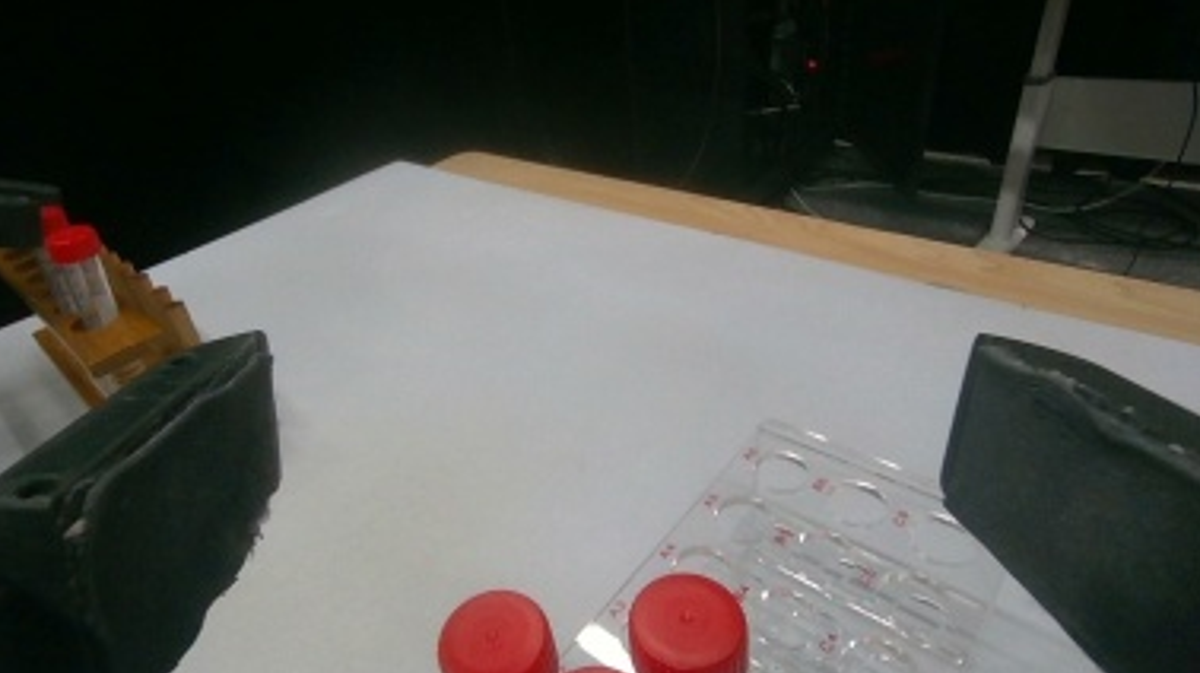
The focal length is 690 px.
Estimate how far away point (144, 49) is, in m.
1.050
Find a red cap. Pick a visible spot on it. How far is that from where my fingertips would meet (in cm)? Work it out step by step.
Where the fingertips would meet: pixel (593, 360), depth ≈ 11.2 cm
Red cap: pixel (496, 646), depth ≈ 12.2 cm
Ahead = object depth - fingertip depth = 12.2 - 11.2 = 1.0 cm
Right of the fingertips ≈ -1.6 cm
Down from the fingertips ≈ 5.1 cm
Total distance = sqrt(ahead^2 + right^2 + down^2) = sqrt(1.0^2 + (-1.6)^2 + 5.1^2) = 5.4 cm
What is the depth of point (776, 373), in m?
0.372
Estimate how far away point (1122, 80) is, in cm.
134.8
